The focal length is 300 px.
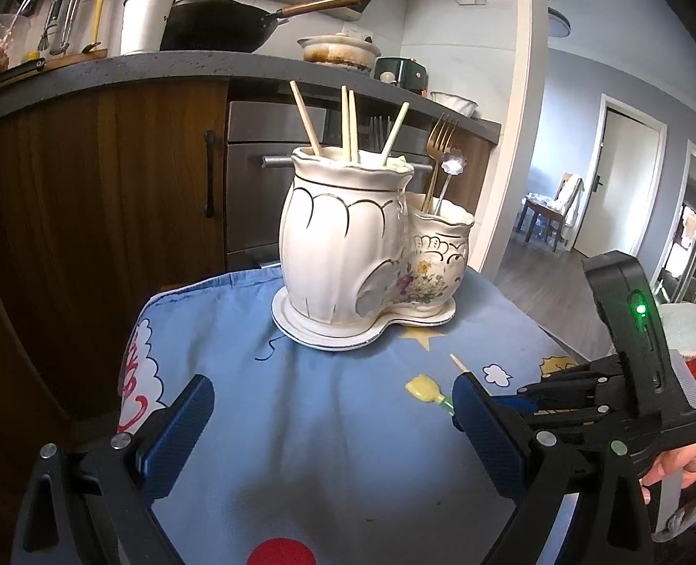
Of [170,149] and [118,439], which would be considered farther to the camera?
[170,149]

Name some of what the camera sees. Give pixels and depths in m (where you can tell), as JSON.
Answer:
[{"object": "blue cartoon cloth", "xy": [334, 438], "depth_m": 0.173}, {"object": "silver spoon", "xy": [453, 165], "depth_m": 0.284}, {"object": "doorway", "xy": [625, 172]}, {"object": "wok", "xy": [222, 22]}, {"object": "gold fork", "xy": [438, 139], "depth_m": 0.296}, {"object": "white ceramic double utensil holder", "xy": [348, 249], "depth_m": 0.186}]

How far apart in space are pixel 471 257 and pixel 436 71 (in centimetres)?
89.4

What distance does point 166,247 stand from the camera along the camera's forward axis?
451 millimetres

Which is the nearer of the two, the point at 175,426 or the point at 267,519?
the point at 175,426

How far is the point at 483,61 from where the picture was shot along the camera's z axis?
2.973 feet

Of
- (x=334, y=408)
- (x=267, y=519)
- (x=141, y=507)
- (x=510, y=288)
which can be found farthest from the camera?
(x=510, y=288)

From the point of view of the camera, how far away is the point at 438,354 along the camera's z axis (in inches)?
10.39

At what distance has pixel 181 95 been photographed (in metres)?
0.342

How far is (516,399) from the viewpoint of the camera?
0.171m

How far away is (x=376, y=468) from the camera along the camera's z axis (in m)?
0.158

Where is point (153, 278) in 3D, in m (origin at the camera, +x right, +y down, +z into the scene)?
(-0.351, -0.011, 0.456)

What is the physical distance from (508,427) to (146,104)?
0.526 m

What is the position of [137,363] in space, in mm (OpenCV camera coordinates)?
(-163, 61, 182)

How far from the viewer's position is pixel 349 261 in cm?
19.0

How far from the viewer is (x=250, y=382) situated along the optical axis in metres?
0.196

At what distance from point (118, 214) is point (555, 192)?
12.774ft

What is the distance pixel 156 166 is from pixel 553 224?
3547 millimetres
